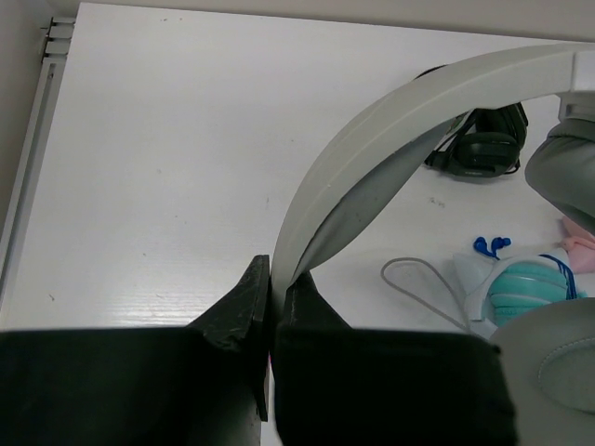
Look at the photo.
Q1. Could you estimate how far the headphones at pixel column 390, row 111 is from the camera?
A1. About 9.8cm

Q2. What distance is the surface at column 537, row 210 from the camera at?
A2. About 52.9cm

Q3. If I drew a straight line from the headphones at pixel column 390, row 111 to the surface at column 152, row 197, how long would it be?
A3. About 44.5cm

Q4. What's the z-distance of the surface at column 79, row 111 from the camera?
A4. About 51.1cm

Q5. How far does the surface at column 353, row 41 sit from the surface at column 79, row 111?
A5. About 42.8cm

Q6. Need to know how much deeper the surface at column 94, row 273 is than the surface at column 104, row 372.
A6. About 42.0cm

